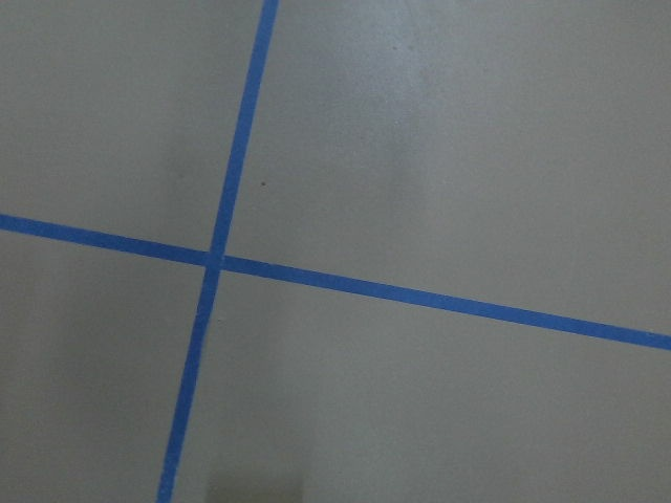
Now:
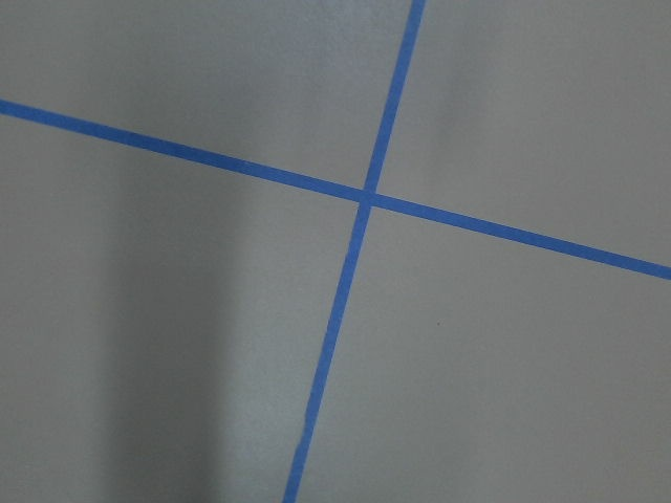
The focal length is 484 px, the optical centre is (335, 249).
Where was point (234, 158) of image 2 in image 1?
[633, 330]
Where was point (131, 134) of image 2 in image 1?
[530, 313]
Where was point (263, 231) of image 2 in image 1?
[666, 405]
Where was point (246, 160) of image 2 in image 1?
[646, 331]
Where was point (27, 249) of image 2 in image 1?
[427, 446]
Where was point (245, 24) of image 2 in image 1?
[637, 191]
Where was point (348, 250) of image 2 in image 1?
out of view
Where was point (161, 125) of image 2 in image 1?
[560, 301]
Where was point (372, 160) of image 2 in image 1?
out of view
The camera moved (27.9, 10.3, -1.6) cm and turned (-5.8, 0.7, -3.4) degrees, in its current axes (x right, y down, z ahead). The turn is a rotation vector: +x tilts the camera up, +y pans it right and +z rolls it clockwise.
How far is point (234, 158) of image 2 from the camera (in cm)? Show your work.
Match in image 1: (633, 330)
Lens distortion: small
Without the rotation = (633, 330) rotated by (5.8, -0.7, 3.4) degrees = (617, 297)
Disparity in x = 617 − 234 = 383 px
Pixels from centre = 617 − 335 = 282 px
Depth = (focal length × move right − pixels from centre × move ahead) / disparity = (484 × 27.9 − 282 × (-1.6)) / 383 = (13503.6 − (-451.2)) / 383 = 13954.8 / 383 = 36.4 cm
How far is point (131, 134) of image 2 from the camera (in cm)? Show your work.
Match in image 1: (530, 313)
Lens distortion: small
Without the rotation = (530, 313) rotated by (5.8, -0.7, 3.4) degrees = (519, 275)
Disparity in x = 519 − 131 = 388 px
Pixels from centre = 519 − 335 = 184 px
Depth = (focal length × move right − pixels from centre × move ahead) / disparity = (484 × 27.9 − 184 × (-1.6)) / 388 = (13503.6 − (-294.4)) / 388 = 13798 / 388 = 35.6 cm
